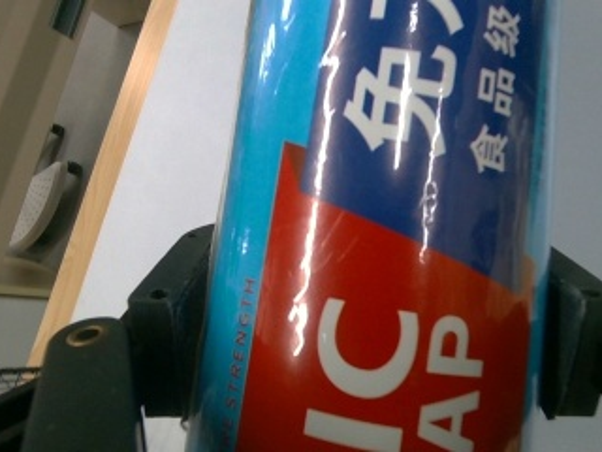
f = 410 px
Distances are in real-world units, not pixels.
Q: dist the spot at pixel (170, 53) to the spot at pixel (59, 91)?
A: 98.3 centimeters
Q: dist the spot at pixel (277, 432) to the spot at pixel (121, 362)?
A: 2.5 centimeters
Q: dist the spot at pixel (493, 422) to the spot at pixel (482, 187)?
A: 3.7 centimeters
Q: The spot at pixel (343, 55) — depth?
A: 6.4 centimeters
